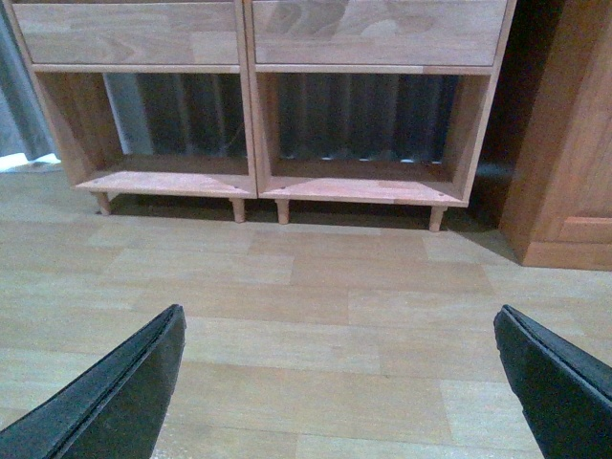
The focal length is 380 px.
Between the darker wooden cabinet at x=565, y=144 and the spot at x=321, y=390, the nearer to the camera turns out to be the spot at x=321, y=390.
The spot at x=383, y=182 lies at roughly 46.8 inches from the camera.
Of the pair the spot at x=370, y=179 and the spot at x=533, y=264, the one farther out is the spot at x=370, y=179.
